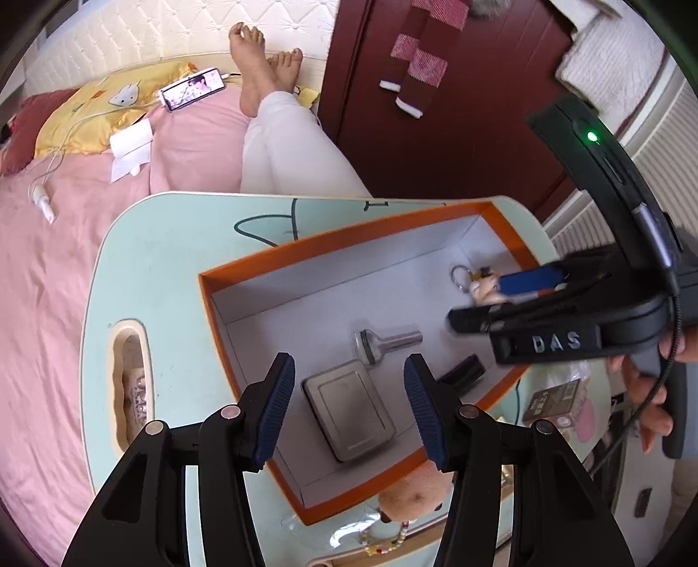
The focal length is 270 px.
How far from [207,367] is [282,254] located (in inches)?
3.59

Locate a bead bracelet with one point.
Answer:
(388, 544)

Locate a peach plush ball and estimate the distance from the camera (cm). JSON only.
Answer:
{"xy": [414, 493], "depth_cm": 11.8}

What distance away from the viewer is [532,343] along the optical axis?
98mm

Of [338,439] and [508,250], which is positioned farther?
[508,250]

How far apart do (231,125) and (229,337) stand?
18.81 inches

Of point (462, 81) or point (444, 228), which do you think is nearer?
point (444, 228)

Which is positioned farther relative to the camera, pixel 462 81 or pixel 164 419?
pixel 462 81

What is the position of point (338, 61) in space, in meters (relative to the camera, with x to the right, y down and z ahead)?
(-0.019, -0.542, 0.459)

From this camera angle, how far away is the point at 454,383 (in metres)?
0.168

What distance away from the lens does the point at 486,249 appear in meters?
0.227

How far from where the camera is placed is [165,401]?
137mm

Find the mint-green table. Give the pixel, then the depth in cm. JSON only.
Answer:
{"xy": [152, 261], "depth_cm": 18.0}

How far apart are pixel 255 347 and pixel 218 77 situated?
2.290 feet

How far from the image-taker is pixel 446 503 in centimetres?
14.0

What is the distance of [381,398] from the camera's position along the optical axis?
6.84 inches

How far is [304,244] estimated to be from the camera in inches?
5.98

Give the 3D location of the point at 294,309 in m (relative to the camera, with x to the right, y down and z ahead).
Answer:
(-0.037, 0.012, 0.188)

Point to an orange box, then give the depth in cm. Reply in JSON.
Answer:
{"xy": [209, 283], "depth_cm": 13.5}

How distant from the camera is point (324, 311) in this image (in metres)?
0.193

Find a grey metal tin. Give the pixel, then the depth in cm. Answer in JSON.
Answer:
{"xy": [349, 414], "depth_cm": 14.8}

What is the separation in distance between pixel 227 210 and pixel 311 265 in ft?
0.371
